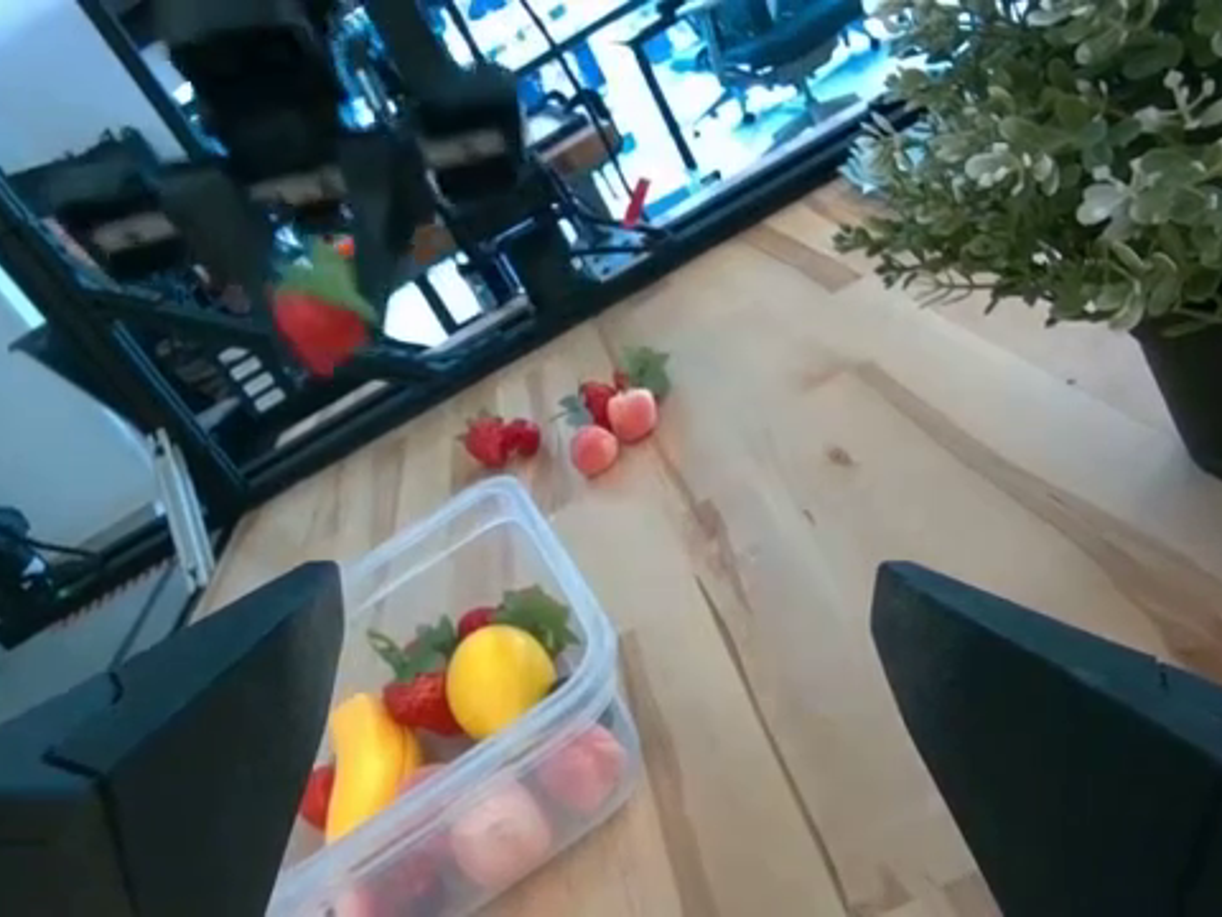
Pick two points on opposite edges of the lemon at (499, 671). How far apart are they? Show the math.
Actual size ≈ 4.2 cm
Edge pixels: (451, 708), (539, 642)
Size in pixels = √((539 − 451)² + (708 − 642)²) = 110 px
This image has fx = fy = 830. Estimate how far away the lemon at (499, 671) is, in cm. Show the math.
Distance = focal length × actual size ÷ size in pixels = 830 × 4.2 ÷ 110 = 31.7 cm
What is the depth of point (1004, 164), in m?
0.188
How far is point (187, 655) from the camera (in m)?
0.076
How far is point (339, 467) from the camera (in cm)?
74.2
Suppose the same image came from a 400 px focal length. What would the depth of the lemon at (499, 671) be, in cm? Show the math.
Distance = focal length × actual size ÷ size in pixels = 400 × 4.2 ÷ 110 = 15.3 cm
